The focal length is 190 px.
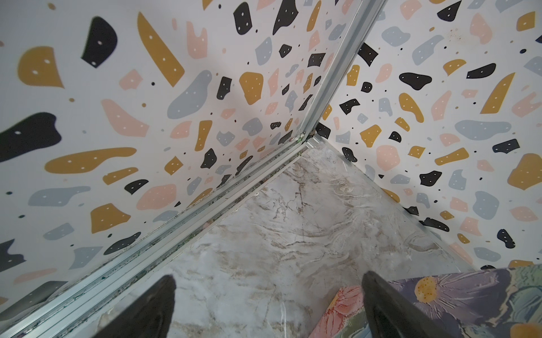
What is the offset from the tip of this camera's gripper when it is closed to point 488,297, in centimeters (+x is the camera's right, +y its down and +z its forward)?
(16.3, 3.1, 4.4)

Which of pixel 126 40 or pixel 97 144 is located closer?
pixel 126 40

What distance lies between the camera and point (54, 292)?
25.3 cm

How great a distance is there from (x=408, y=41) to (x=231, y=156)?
0.377 meters

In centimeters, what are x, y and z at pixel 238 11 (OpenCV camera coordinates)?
(-3.0, -15.8, 19.2)

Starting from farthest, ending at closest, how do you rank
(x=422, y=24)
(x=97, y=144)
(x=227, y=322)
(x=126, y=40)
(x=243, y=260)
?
(x=422, y=24) → (x=243, y=260) → (x=227, y=322) → (x=97, y=144) → (x=126, y=40)

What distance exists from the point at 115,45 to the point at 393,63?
1.442 feet

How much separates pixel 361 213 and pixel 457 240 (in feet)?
0.797

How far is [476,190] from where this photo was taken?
1.226ft

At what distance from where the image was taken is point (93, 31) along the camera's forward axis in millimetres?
128

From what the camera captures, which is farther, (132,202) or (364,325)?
(132,202)

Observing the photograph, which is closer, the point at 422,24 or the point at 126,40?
the point at 126,40

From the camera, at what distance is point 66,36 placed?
121 mm

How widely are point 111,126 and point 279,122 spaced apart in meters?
0.312

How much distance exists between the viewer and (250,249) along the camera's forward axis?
1.018 feet

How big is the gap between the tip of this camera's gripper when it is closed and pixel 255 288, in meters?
0.215

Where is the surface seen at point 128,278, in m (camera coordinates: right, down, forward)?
(-0.189, 0.129, 0.258)

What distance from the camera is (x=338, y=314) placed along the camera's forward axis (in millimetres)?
266

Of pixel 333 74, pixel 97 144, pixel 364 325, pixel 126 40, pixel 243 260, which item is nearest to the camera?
pixel 126 40

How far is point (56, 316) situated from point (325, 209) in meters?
0.426

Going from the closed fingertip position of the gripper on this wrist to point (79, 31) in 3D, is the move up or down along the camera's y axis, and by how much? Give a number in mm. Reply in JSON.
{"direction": "up", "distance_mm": 141}

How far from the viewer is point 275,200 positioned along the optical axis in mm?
373

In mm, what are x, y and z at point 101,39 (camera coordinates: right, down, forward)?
(-117, -92, 133)

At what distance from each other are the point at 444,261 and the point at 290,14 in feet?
1.736

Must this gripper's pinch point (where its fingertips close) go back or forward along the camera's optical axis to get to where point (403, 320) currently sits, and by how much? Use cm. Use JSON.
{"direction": "back", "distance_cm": 2.8}

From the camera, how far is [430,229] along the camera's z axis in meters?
0.465

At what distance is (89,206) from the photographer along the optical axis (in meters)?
0.210
